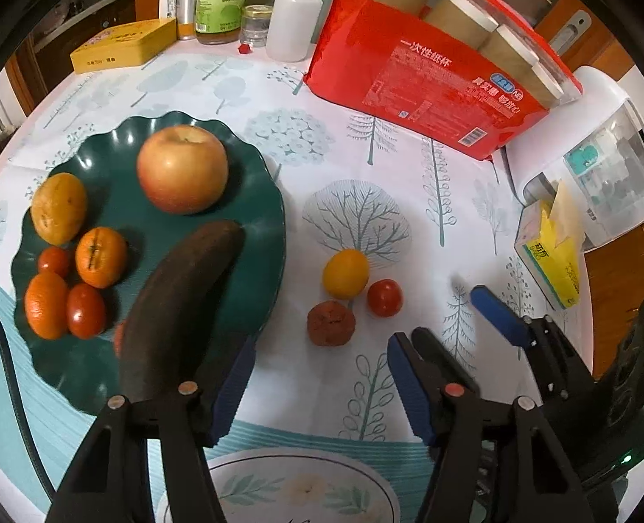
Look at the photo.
depth reading for point column 187, row 110:
21.6 centimetres
point column 197, row 268 / point column 468, row 163 distance:
36.1 centimetres
distance camera to point column 278, row 486:
13.3 centimetres
